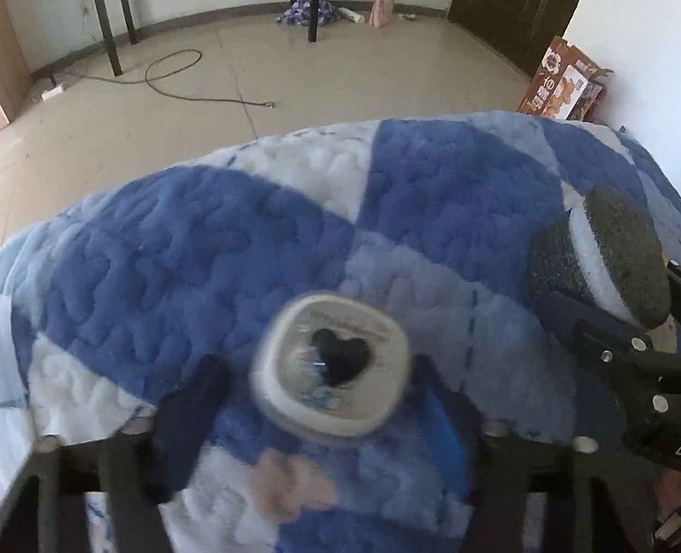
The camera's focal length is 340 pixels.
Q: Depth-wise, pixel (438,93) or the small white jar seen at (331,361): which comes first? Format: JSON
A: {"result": "small white jar seen at (331,361)"}
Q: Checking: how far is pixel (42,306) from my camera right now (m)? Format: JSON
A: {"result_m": 0.100}
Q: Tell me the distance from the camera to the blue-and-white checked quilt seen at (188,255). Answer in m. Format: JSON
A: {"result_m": 0.120}
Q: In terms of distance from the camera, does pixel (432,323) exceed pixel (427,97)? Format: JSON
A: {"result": false}
